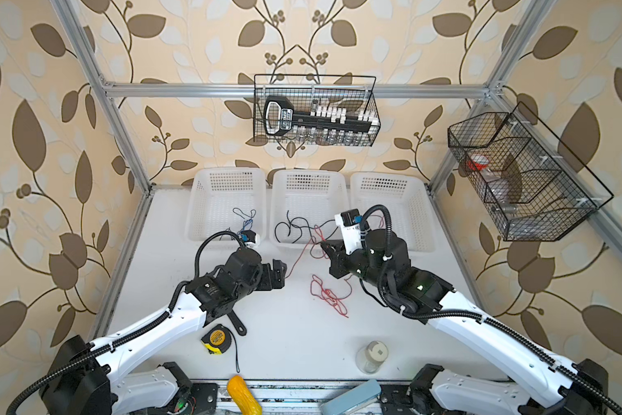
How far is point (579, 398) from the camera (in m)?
0.39
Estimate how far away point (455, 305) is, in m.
0.50
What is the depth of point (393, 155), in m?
1.13
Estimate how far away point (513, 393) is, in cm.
50.1
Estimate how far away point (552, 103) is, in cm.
71.9
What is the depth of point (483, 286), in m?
0.98
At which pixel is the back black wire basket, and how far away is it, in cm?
(289, 109), 83.3 cm
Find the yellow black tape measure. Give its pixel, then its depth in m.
(216, 341), 0.818 m
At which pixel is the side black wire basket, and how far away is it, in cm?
(536, 189), 73.3 cm
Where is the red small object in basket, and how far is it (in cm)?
(479, 166), 82.2 cm
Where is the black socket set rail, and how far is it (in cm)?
(280, 115), 84.8 cm
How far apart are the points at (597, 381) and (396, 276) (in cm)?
27.2
